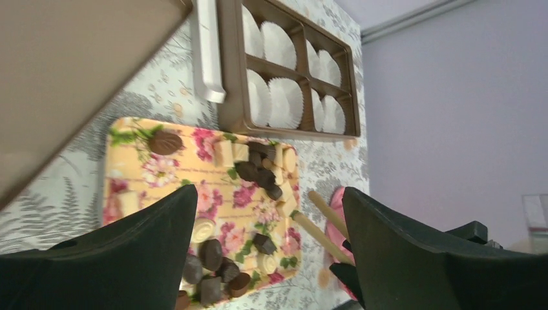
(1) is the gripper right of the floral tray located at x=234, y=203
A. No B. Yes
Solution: B.
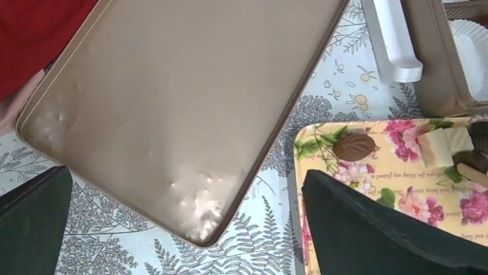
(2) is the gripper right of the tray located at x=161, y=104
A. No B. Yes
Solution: B.
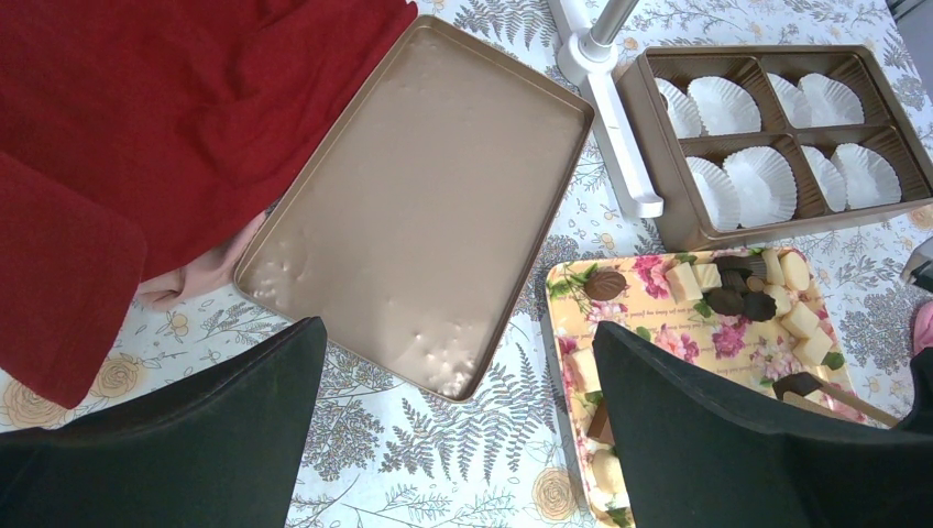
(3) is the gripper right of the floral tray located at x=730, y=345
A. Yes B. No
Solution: B.
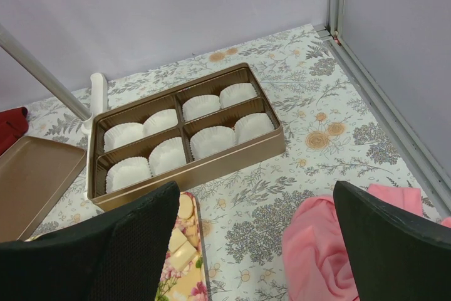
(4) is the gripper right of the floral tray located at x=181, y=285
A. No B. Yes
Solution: B.
